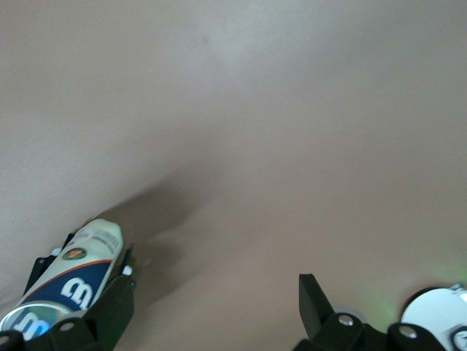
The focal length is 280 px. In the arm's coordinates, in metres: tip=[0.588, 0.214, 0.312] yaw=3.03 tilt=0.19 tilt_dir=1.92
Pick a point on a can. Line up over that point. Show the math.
Can: at (70, 285)
Where the gripper would land: (209, 158)
Offset right in the image ≈ -0.155 m
Offset up in the image ≈ -0.091 m
Image right, in the arm's axes = (cos(yaw), sin(yaw)) = (cos(3.03), sin(3.03)) = (-0.994, 0.111)
Image up, in the arm's axes = (-sin(yaw), cos(yaw)) = (-0.111, -0.994)
Move = offset right × image right + offset up × image up = -0.155 × (-0.994, 0.111) + (-0.091) × (-0.111, -0.994) = (0.164, 0.073) m
Target = tip + move = (0.588, 0.214) + (0.164, 0.073) = (0.752, 0.287) m
Distance to move = √(0.164² + 0.073²) = 0.180 m
Lined up before moving (within 0.02 m)? 0.180 ≥ 0.02, so no
